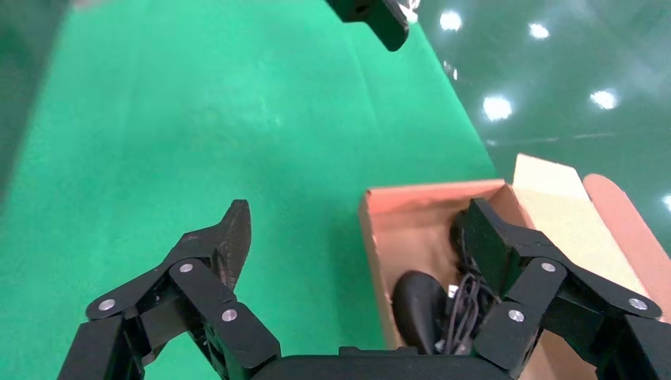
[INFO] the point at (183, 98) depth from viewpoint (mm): 473
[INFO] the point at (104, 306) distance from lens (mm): 88
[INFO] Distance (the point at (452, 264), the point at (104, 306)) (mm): 366
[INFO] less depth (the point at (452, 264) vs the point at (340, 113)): point at (452, 264)
